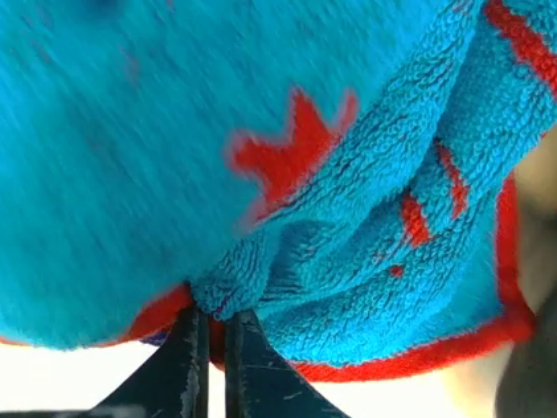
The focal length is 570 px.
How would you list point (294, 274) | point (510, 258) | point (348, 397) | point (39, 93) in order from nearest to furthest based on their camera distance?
point (39, 93) < point (294, 274) < point (510, 258) < point (348, 397)

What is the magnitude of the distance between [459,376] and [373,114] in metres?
0.10

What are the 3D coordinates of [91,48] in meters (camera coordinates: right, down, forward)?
(-0.035, -0.030, 0.104)

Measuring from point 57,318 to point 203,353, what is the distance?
33 mm

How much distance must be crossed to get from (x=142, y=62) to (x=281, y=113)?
2.7 cm

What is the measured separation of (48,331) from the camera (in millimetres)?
112

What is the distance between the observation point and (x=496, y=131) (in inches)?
4.91

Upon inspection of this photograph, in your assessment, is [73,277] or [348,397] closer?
[73,277]

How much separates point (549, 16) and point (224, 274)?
8.2 cm

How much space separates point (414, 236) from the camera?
0.13 metres

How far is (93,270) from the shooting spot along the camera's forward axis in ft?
0.36

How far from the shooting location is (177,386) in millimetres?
86

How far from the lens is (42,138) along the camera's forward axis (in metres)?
0.10

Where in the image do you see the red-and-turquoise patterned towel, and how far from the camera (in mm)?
(179,119), 107 mm

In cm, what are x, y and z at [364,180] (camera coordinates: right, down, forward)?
(1.7, -0.6, 12.0)

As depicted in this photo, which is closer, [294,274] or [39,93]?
[39,93]

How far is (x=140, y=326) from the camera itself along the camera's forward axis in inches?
4.63

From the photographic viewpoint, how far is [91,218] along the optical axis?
108mm
